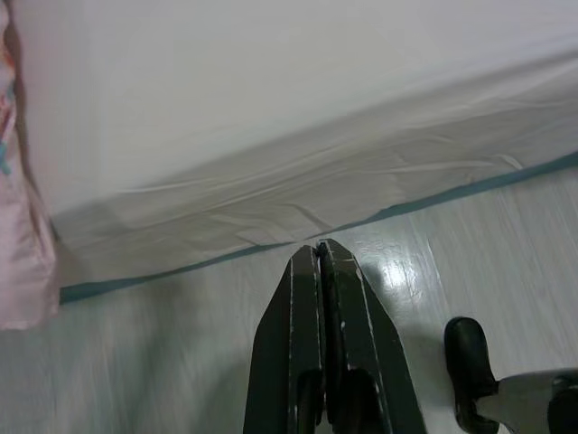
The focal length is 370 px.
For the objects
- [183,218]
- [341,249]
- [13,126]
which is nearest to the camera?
[341,249]

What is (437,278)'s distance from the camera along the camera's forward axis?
0.675 m

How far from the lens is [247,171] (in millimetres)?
307

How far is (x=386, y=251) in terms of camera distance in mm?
687

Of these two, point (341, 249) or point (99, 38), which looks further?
point (99, 38)

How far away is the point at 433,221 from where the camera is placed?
0.699 m

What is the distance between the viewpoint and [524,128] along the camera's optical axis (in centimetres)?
36.4

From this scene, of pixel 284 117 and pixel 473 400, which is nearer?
pixel 284 117

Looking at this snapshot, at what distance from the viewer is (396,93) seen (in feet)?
0.954

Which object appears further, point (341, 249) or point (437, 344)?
point (437, 344)

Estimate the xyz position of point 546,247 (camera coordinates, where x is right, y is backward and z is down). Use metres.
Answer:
(0.462, -0.685, 0.054)

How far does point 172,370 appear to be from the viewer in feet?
2.121

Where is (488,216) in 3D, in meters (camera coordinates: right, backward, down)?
(0.361, -0.699, -0.003)

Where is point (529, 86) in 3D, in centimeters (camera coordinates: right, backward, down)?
(18.6, -29.6, -10.6)

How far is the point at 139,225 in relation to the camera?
1.117 feet

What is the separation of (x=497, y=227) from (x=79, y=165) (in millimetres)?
684

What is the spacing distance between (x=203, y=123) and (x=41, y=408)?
0.648 metres

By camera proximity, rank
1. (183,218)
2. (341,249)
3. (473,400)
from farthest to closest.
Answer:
1. (473,400)
2. (183,218)
3. (341,249)

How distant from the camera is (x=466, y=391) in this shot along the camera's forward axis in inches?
24.32

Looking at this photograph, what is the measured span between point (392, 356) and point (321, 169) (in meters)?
0.267

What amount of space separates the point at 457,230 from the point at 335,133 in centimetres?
49.1

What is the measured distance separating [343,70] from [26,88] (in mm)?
269

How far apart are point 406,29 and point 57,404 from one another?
2.542 feet
